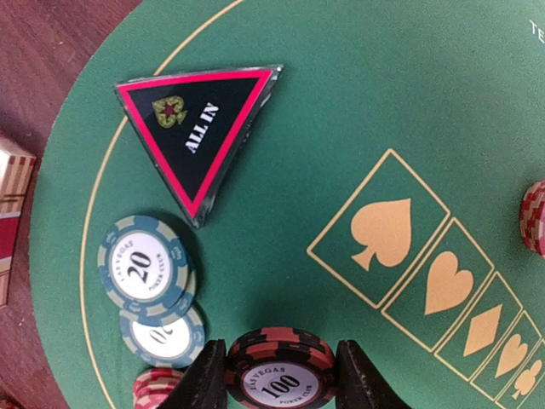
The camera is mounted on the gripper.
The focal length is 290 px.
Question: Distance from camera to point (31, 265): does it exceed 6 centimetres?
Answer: Yes.

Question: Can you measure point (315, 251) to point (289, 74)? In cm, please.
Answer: Approximately 7.2 centimetres.

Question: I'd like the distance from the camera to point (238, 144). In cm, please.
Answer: Approximately 10.1 centimetres.

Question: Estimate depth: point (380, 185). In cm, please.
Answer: Approximately 11.3 centimetres.

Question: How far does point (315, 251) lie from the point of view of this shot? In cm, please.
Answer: Approximately 11.3 centimetres.

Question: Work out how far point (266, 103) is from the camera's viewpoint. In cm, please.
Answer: Approximately 11.0 centimetres.

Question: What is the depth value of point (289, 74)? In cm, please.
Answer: Approximately 11.0 centimetres.

